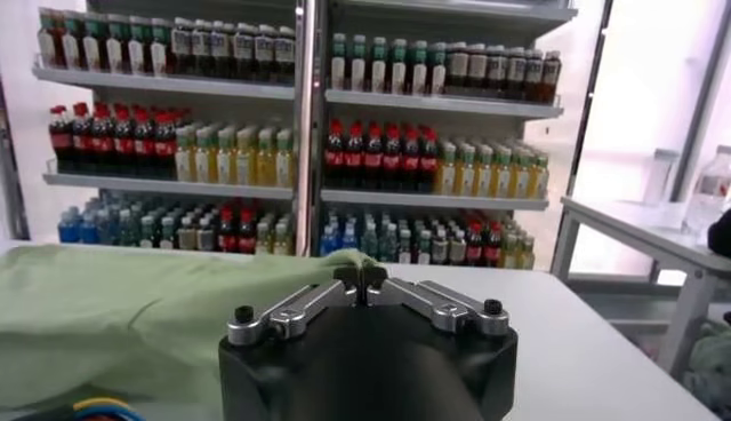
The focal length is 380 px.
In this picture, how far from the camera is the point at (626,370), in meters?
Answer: 0.41 m
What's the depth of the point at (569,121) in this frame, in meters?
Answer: 1.52 m
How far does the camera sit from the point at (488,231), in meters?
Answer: 1.50 m
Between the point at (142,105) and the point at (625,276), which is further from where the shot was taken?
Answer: the point at (625,276)
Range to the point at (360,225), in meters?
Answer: 1.57 m
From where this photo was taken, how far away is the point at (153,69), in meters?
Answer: 1.34 m
